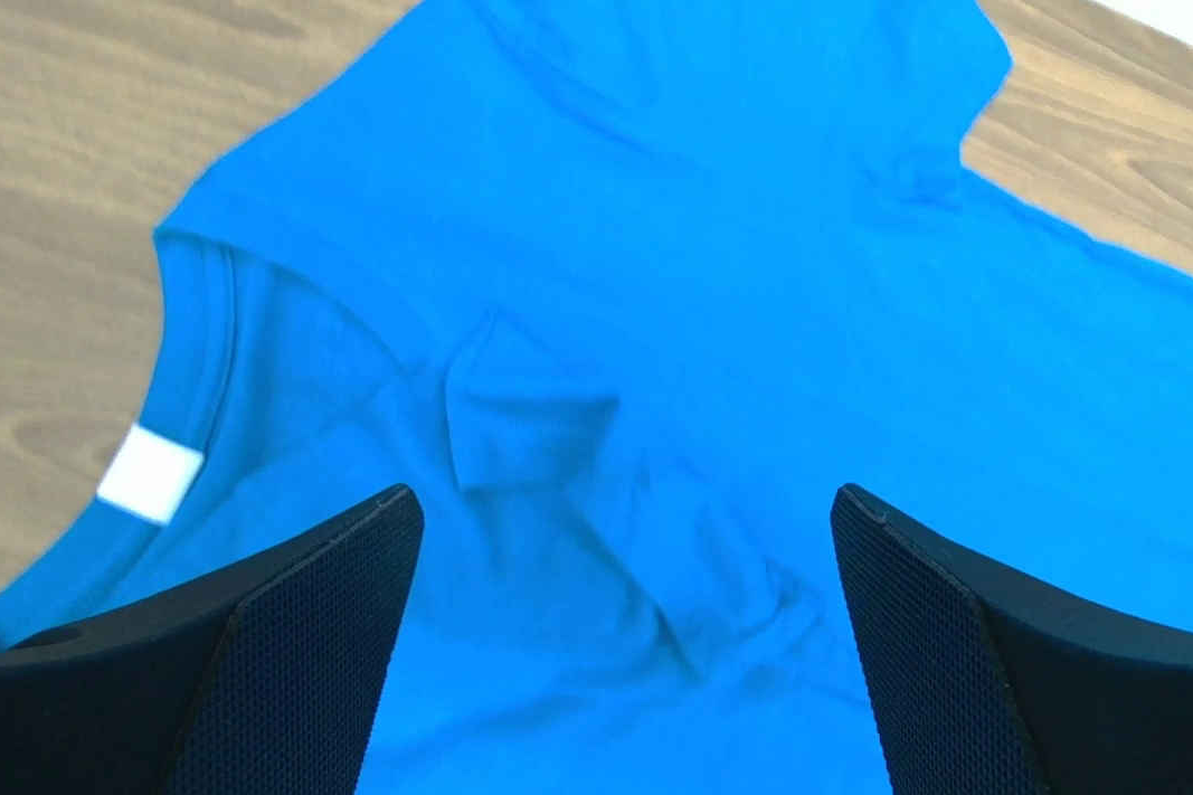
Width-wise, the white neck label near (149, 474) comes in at 26 mm.
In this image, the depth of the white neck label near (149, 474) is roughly 245 mm.
